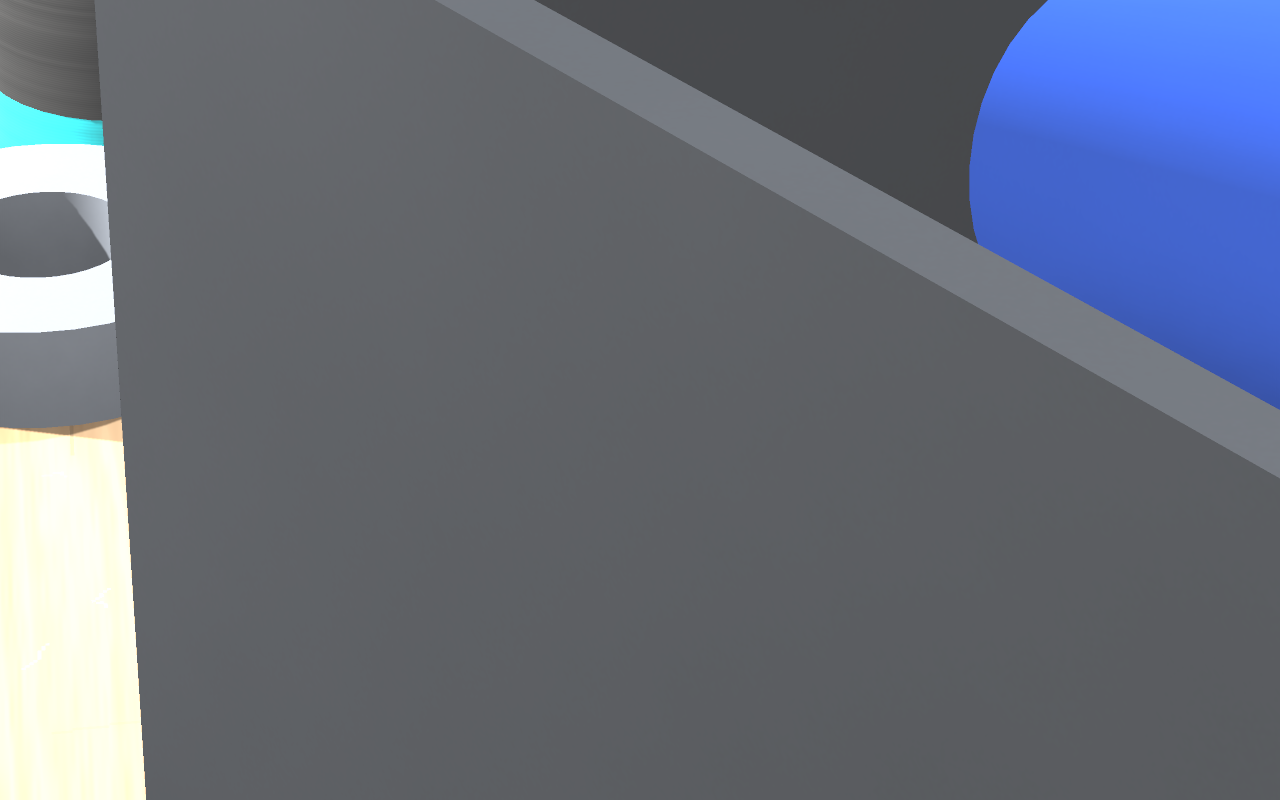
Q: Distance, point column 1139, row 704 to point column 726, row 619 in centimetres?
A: 6.1 centimeters
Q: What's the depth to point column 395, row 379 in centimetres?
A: 42.0 centimeters
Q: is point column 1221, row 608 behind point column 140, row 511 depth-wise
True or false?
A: False
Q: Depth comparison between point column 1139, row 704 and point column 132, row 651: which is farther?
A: Point column 132, row 651
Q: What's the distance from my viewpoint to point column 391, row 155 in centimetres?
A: 40.5 centimeters
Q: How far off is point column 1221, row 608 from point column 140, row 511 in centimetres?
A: 19.8 centimeters
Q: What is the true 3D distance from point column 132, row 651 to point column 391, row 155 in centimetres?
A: 19.5 centimeters
